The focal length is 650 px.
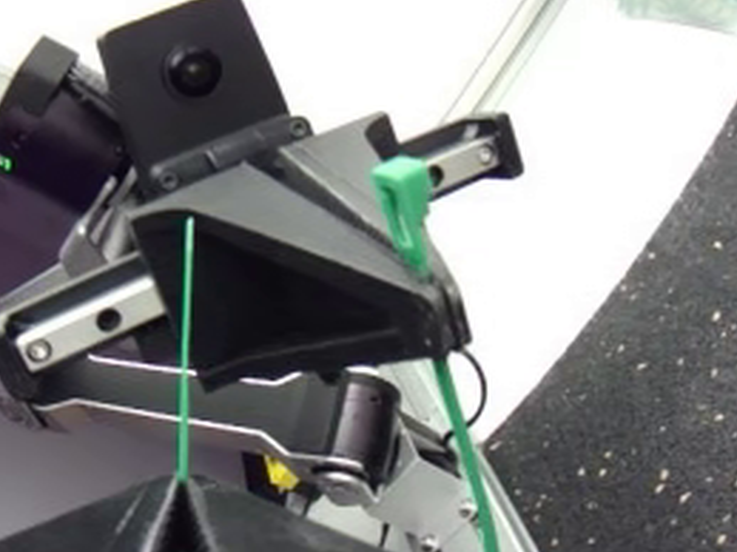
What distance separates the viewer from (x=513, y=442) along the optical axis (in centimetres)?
47.9

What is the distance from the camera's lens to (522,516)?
432 mm

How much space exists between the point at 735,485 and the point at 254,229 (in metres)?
0.333

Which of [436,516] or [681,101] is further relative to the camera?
[681,101]

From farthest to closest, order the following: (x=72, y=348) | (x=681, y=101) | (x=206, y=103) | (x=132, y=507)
(x=681, y=101) > (x=206, y=103) > (x=72, y=348) > (x=132, y=507)

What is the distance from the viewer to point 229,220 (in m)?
0.128

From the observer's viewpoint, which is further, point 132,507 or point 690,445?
point 690,445

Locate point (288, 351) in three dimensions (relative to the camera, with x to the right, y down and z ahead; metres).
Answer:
(-0.017, 0.016, 0.139)

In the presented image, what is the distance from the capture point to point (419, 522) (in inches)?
17.77

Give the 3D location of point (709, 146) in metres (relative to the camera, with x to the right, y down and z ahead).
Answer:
(0.282, -0.104, 0.464)

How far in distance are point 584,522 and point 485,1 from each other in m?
0.619

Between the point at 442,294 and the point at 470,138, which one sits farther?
the point at 470,138

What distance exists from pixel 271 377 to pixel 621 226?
44.0cm

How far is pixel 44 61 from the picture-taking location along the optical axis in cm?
21.5

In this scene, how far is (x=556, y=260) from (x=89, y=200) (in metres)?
0.424

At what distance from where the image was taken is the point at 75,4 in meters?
0.636

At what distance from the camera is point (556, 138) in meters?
0.646

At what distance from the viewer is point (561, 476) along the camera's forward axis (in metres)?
0.427

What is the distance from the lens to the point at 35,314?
15.2 centimetres

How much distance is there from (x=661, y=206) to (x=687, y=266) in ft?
0.245

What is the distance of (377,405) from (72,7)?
1.842ft

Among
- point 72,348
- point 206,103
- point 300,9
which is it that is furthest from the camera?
point 300,9

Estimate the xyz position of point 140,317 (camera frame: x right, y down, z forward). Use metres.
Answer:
(-0.057, 0.010, 0.155)
